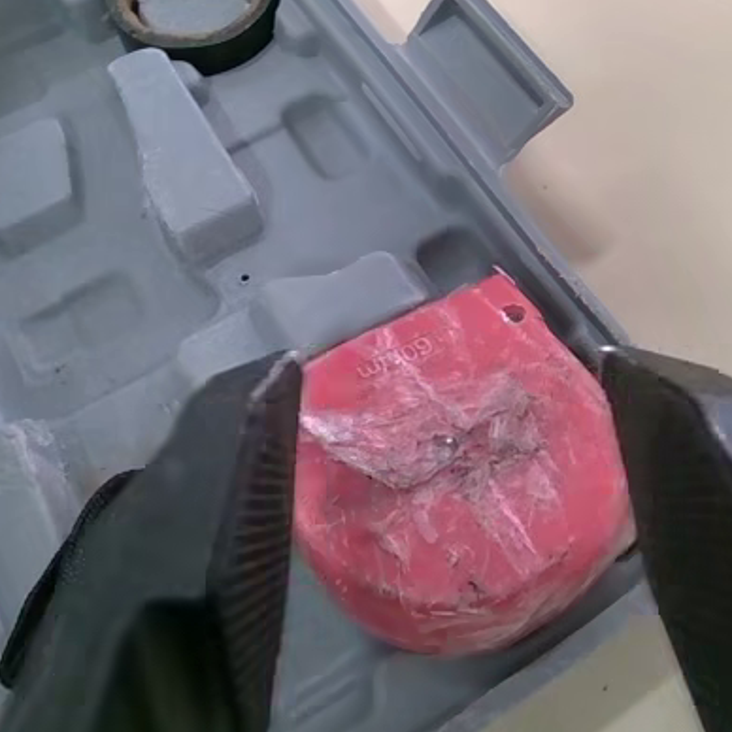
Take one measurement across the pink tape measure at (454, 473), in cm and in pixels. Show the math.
Actual size ≈ 5.7 cm
Edge pixels: (381, 326), (533, 630)
Apparent size = sqrt((533 - 381)^2 + (630 - 326)^2) = 340 px
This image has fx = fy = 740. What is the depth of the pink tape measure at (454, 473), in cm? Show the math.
Distance from the camera = focal length * actual size / apparent size = 740 * 5.7 / 340 = 12.4 cm
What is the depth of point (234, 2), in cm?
18.5
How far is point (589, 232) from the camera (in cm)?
16.1
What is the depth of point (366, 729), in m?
0.11
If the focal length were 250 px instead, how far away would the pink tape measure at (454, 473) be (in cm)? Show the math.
Distance from the camera = focal length * actual size / apparent size = 250 * 5.7 / 340 = 4.2 cm
